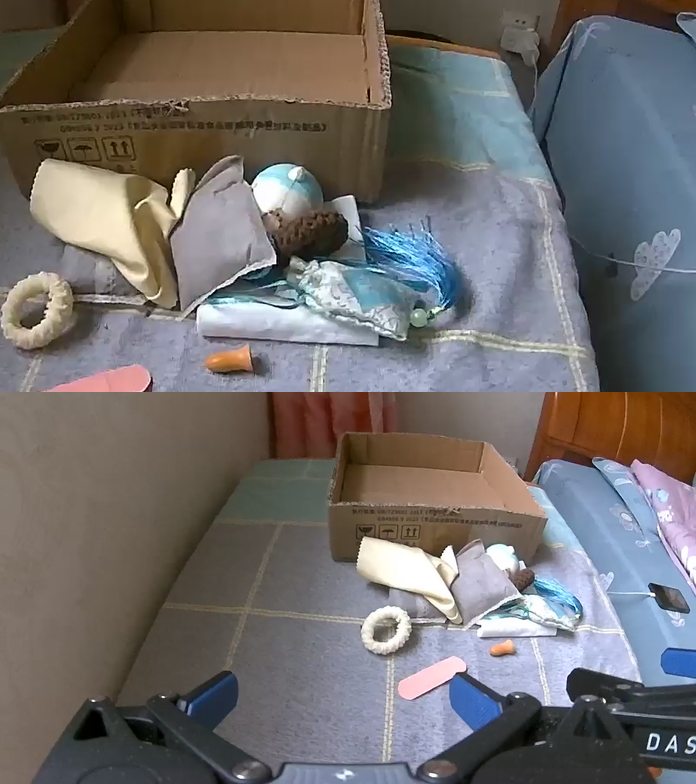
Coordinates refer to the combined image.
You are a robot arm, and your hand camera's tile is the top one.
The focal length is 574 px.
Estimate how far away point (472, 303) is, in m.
0.319
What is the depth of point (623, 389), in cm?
70.0
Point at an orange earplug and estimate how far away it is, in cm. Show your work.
Pixel: (232, 360)
Edge pixels: (204, 362), (251, 357)
Apparent size = sqrt((251 - 204)^2 + (362 - 357)^2) = 47 px
True size ≈ 2.5 cm
Distance from the camera = focal length * true size / apparent size = 574 * 2.5 / 47 = 30.5 cm
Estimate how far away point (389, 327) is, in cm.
28.1
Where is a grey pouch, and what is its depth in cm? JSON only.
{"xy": [219, 236], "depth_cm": 31.4}
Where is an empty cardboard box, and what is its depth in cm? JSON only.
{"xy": [207, 112], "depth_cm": 32.4}
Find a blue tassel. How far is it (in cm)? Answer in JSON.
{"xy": [406, 260], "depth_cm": 33.4}
